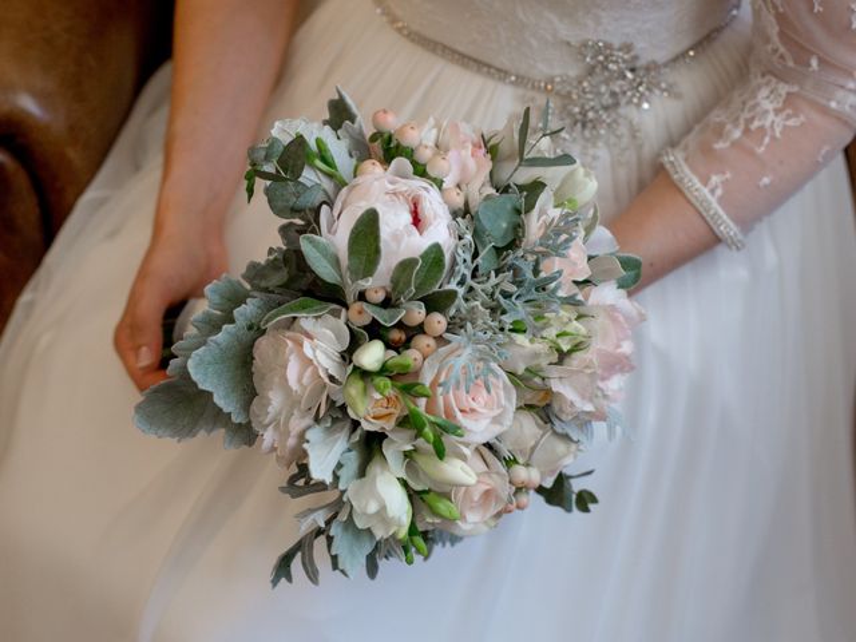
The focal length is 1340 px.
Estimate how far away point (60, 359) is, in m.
1.05
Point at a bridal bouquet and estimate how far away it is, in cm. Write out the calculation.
Position in the image: (412, 332)
Endpoints: (276, 581), (569, 155)
Size in the image = sqrt((569 - 276)^2 + (581 - 155)^2) = 517 px
Actual size ≈ 29.0 cm
Distance = focal length * actual size / size in the image = 1340 * 29.0 / 517 = 75.2 cm
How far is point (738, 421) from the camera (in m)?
1.00
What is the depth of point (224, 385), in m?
0.75
